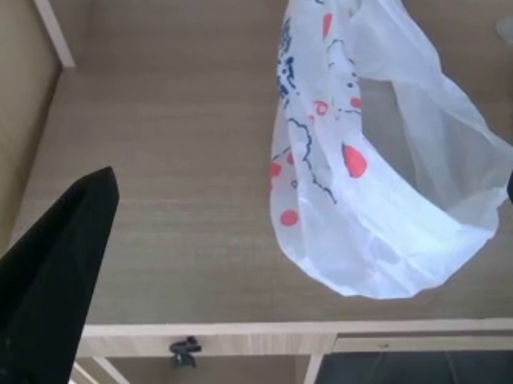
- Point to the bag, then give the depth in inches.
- (370, 180), 15.8 inches
